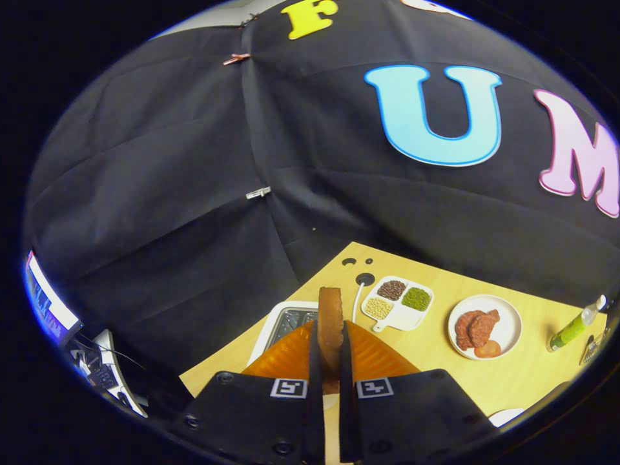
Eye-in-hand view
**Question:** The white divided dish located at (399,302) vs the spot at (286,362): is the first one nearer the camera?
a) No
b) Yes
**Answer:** a) No

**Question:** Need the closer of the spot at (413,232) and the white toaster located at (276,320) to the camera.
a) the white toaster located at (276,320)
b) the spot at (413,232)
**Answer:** a) the white toaster located at (276,320)

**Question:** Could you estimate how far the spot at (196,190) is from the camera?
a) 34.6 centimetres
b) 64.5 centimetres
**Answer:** b) 64.5 centimetres

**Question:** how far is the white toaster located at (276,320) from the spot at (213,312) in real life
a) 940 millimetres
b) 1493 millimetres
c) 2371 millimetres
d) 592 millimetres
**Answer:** d) 592 millimetres

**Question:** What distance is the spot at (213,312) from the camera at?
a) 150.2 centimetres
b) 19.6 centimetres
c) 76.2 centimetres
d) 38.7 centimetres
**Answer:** c) 76.2 centimetres

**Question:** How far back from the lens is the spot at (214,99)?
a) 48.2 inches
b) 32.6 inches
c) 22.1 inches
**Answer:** c) 22.1 inches

